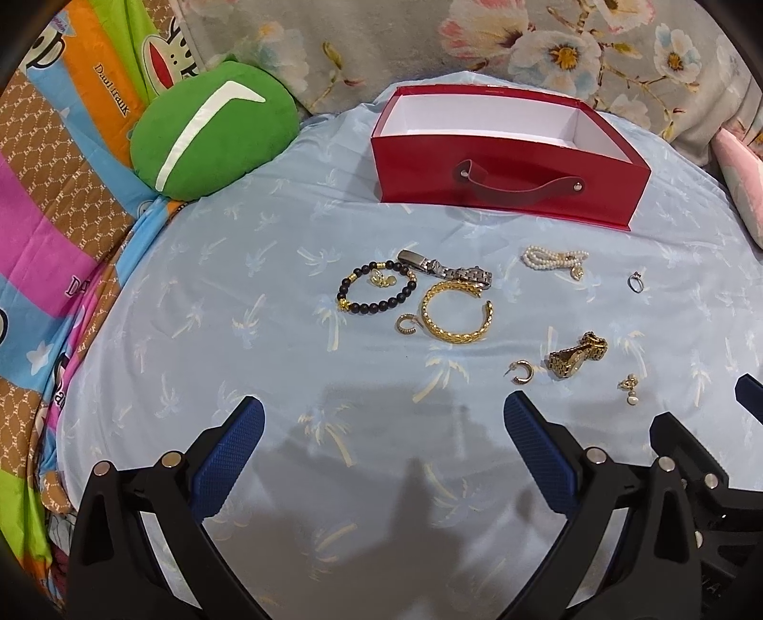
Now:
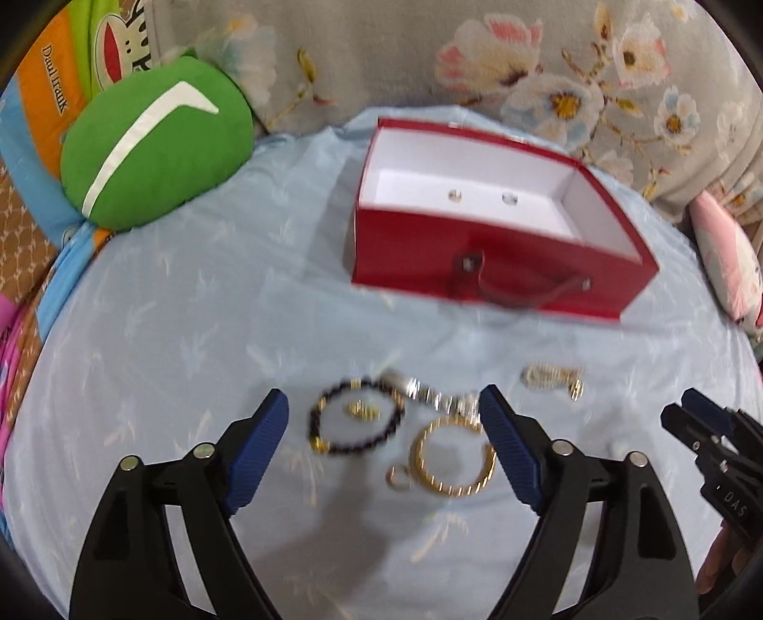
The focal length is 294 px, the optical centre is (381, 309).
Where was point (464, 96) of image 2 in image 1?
[472, 62]
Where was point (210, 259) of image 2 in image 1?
[270, 203]
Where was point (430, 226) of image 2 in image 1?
[427, 145]
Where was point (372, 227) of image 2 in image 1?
[385, 151]
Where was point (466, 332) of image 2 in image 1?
[471, 226]
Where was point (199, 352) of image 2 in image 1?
[260, 259]
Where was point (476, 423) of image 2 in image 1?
[477, 288]
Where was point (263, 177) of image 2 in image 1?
[310, 145]
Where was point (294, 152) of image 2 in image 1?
[334, 125]
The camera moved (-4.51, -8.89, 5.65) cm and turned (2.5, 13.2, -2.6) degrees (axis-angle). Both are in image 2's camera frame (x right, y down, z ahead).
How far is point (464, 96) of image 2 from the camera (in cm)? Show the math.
Match in image 1: (472, 62)
Lens distortion: too large to triangulate
Estimated depth ≈ 40.7 cm
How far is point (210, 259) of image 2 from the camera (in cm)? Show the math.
Match in image 1: (270, 203)
Lens distortion: too large to triangulate
Estimated depth ≈ 28.9 cm
